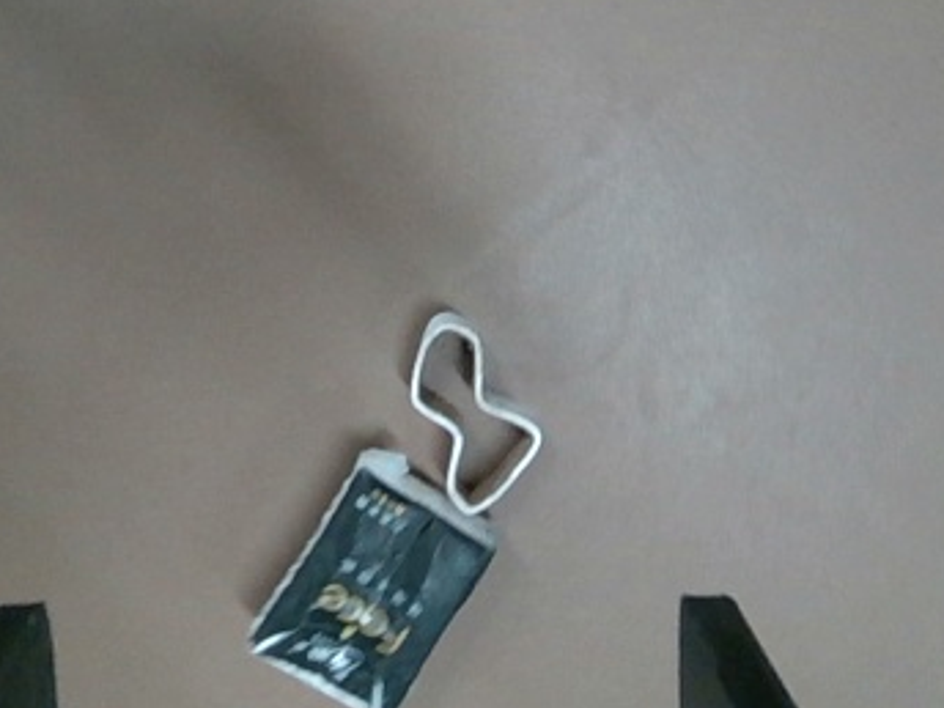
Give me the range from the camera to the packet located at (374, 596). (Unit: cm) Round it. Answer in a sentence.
Seen from the camera, the packet located at (374, 596) lies at a depth of 33 cm.

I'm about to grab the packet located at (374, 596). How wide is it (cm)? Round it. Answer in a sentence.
In reality, the packet located at (374, 596) is 5 cm wide.

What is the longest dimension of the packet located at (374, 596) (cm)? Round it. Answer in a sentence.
Measured along its longest side, the packet located at (374, 596) is about 7 cm.

